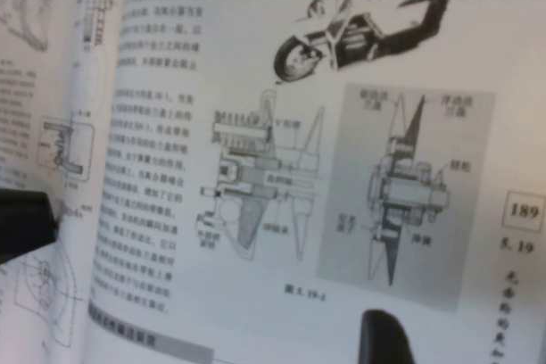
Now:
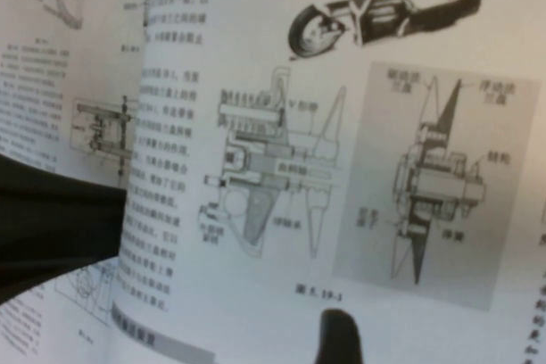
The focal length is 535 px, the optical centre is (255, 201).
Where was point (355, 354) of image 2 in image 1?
on the gripper
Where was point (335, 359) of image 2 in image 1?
on the gripper
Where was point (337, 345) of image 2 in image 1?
on the gripper
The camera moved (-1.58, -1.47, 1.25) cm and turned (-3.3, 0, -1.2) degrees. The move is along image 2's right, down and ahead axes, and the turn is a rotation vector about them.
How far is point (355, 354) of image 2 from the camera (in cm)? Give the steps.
Same point in image 1: it moves with the camera, so can't triangulate
Depth: about 9.6 cm
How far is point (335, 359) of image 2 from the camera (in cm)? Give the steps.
Same point in image 1: it moves with the camera, so can't triangulate
Depth: about 9.4 cm
